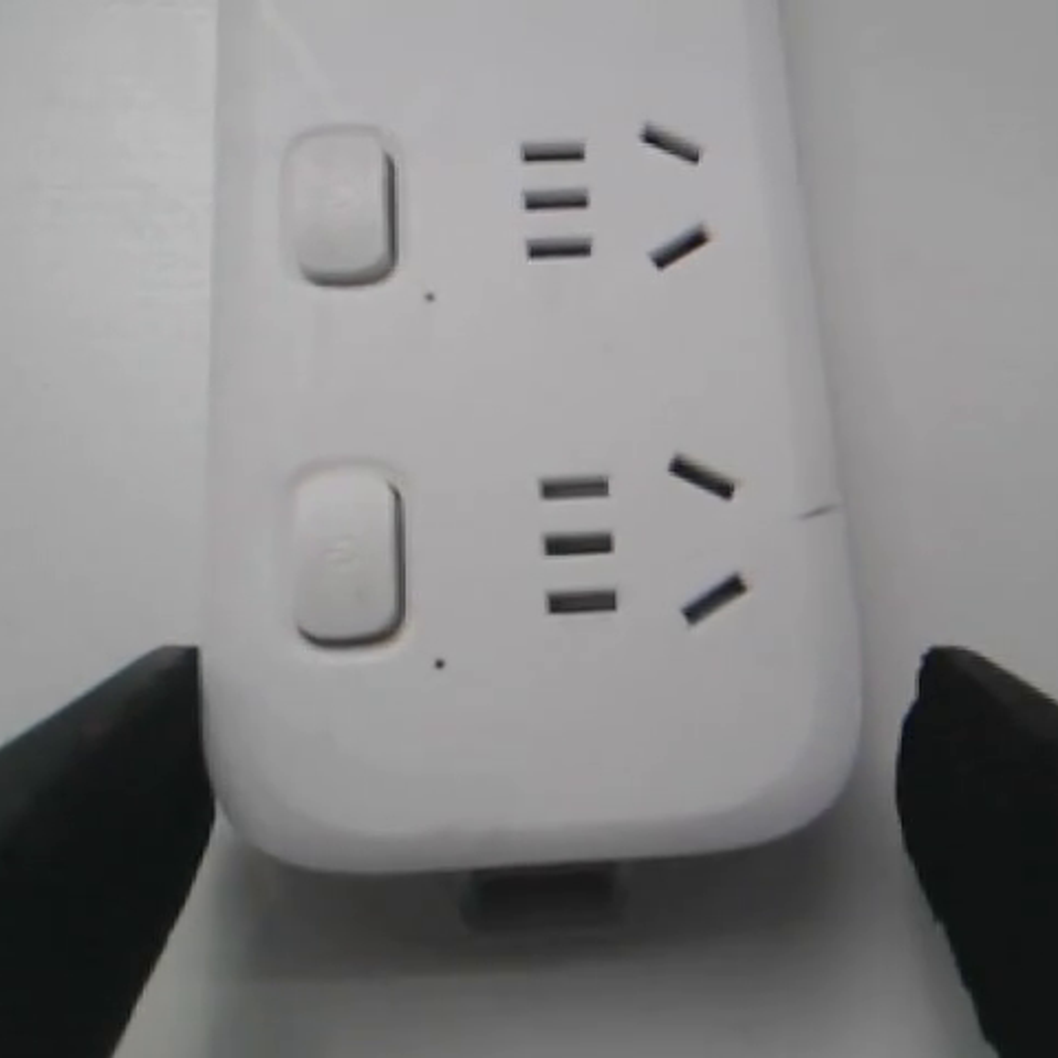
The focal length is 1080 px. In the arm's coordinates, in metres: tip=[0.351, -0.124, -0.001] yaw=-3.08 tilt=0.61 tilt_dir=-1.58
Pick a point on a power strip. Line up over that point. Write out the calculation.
Power strip: at (530, 618)
Going straight down, the gripper lands at: (573, 769)
Error right in the picture ≈ -0.005 m
Error up in the picture ≈ 0.015 m
Picture right, in the arm's axes = (cos(yaw), sin(yaw)) = (cos(-3.08), sin(-3.08)) = (-0.998, -0.062)
Picture up, in the arm's axes = (-sin(yaw), cos(yaw)) = (0.062, -0.998)
Move = error right · picture right + error up · picture up = -0.005 · (-0.998, -0.062) + 0.015 · (0.062, -0.998) = (0.006, -0.015) m
Goal = tip + move = (0.351, -0.124) + (0.006, -0.015) = (0.357, -0.139) m
Distance to move = √(0.006² + (-0.015)²) = 0.016 m
Lined up before the move (within 0.02 m)? 0.016 < 0.02, so yes
